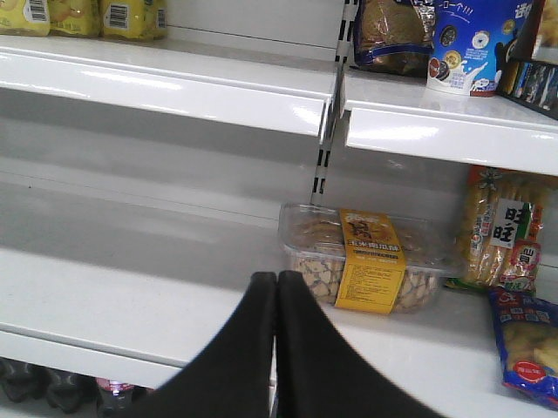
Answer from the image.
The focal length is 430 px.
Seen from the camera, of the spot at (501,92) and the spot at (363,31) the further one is the spot at (363,31).
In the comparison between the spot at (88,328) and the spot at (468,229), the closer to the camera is the spot at (88,328).
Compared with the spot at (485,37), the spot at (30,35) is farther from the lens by 0.06 meters.
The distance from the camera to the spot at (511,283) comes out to 0.63 meters.
